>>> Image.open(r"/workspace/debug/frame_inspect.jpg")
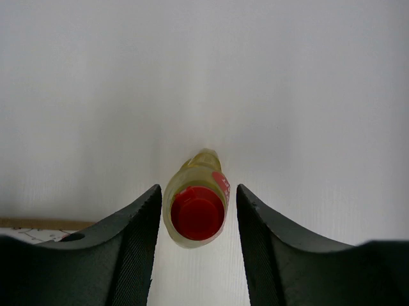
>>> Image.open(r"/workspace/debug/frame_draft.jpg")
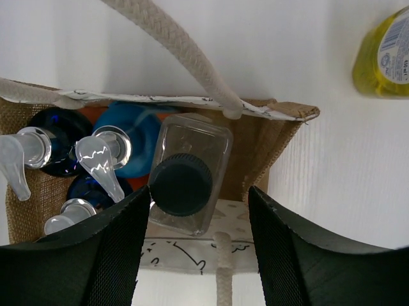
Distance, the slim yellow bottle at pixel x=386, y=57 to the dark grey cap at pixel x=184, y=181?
0.226 metres

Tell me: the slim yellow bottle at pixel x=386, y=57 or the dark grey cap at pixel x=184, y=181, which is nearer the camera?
The dark grey cap

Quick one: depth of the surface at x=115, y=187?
0.141 metres

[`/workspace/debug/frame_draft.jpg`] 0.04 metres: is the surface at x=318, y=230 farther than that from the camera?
Yes

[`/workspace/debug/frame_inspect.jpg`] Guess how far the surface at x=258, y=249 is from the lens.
0.089 metres

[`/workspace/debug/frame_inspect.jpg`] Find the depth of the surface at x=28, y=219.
0.319 metres

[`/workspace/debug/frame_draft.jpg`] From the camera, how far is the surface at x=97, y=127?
0.175 metres

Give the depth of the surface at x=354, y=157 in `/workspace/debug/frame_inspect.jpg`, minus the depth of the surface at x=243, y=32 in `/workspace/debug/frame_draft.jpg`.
0.048 metres

